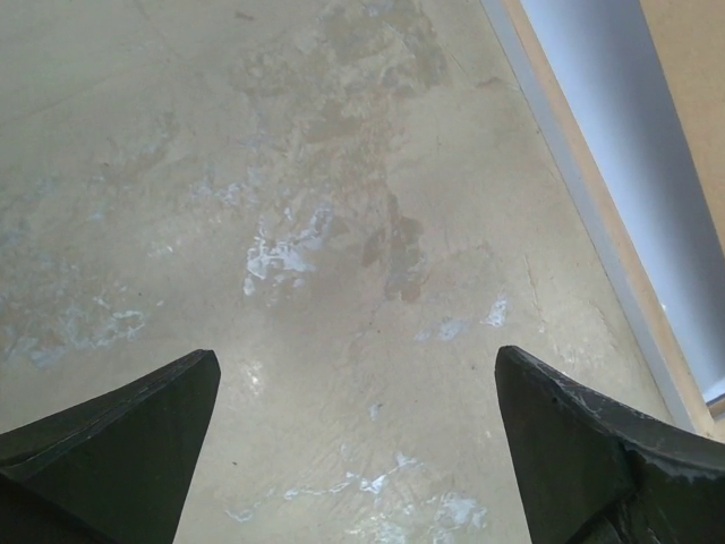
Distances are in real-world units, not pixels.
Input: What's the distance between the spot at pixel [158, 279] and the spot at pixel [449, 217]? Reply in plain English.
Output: The real-world distance between the spot at pixel [158, 279] and the spot at pixel [449, 217] is approximately 196mm.
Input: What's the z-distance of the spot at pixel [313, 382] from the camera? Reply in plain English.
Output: The camera depth at the spot at pixel [313, 382] is 320mm.
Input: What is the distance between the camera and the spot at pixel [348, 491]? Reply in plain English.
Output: The estimated depth of the spot at pixel [348, 491] from the camera is 317mm.
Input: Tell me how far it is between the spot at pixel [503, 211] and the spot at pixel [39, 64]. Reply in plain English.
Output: distance from the spot at pixel [503, 211] to the spot at pixel [39, 64] is roughly 321mm
